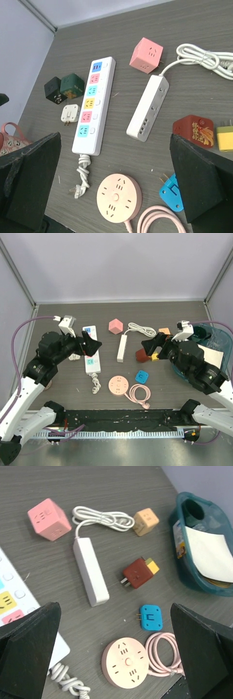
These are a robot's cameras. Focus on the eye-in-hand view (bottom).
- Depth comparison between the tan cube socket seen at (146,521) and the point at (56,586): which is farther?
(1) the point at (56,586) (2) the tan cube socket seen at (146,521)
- (2) the tan cube socket seen at (146,521)
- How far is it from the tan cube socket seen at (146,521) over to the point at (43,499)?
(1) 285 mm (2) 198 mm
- (1) 285 mm
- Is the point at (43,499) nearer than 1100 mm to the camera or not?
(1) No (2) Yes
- (2) Yes
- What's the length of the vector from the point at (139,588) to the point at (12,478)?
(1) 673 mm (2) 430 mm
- (2) 430 mm
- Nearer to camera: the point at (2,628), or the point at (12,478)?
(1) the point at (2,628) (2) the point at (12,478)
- (1) the point at (2,628)
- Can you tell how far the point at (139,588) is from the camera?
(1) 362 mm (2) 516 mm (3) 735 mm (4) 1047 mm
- (2) 516 mm
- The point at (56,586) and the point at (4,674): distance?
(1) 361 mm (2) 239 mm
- (1) 361 mm
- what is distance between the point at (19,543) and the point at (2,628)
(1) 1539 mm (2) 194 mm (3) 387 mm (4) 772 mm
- (3) 387 mm
